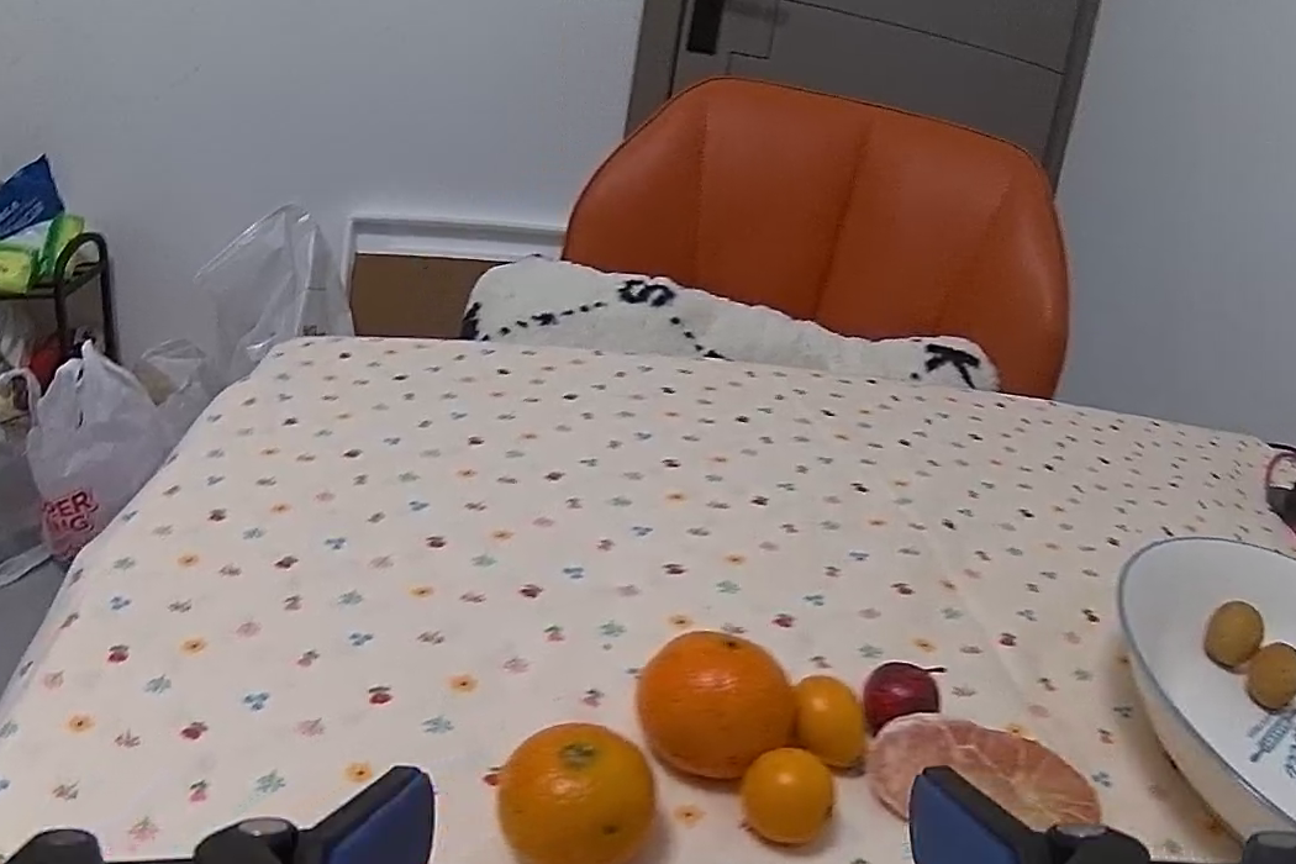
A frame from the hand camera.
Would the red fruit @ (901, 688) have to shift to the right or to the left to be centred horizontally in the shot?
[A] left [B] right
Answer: [A]
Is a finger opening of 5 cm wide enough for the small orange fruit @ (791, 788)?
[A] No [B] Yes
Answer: [B]
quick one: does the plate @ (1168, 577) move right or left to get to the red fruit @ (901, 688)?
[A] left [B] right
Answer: [A]
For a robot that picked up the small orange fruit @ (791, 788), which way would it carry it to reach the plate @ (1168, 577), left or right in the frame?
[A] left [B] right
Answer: [B]
